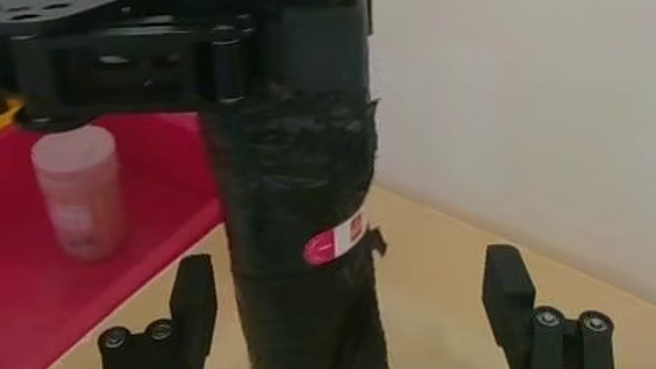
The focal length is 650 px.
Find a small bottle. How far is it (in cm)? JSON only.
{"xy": [76, 163], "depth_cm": 38.5}
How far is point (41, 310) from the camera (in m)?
0.394
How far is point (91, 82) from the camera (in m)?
0.136
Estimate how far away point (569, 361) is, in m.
0.145
